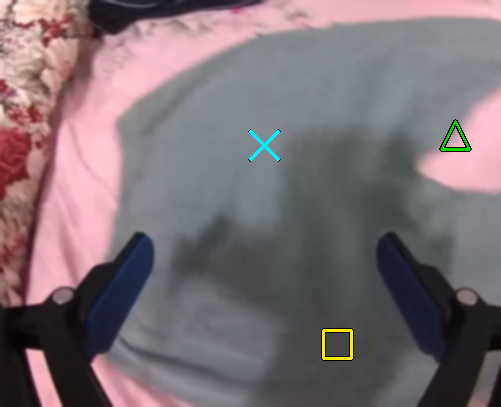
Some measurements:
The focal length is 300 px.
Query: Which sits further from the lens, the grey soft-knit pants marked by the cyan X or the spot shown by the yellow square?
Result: The grey soft-knit pants marked by the cyan X.
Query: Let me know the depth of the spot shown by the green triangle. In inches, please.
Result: 7.6 in.
